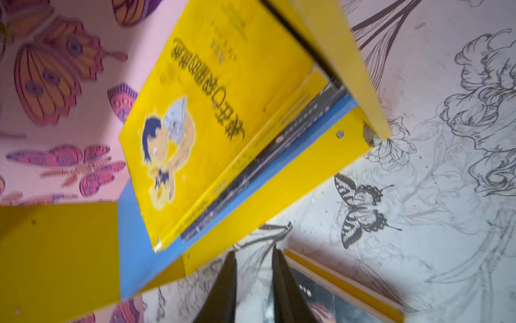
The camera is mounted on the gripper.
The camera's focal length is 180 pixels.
How far apart are the jaw tips and the yellow cartoon book near 235,77? Round it. Reply in plain English.
=> Estimated at 0.10 metres.
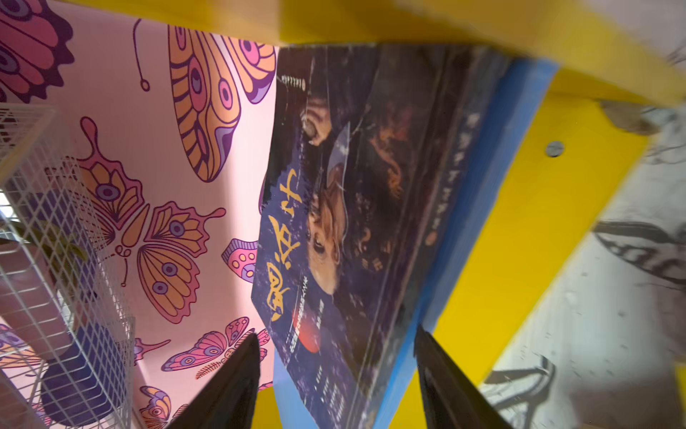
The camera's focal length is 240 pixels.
How far apart are the jaw tips and the top book near 379,112? Round it. Reply in plain English.
=> Estimated at 0.08 metres.
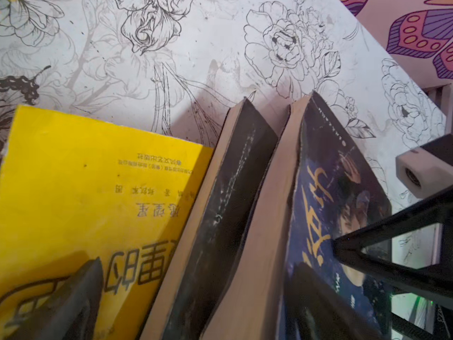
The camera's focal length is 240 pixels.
How far apart are the jaw tips and the cover near 341,200? Round it. Reply in plain English.
=> Estimated at 0.14 metres.
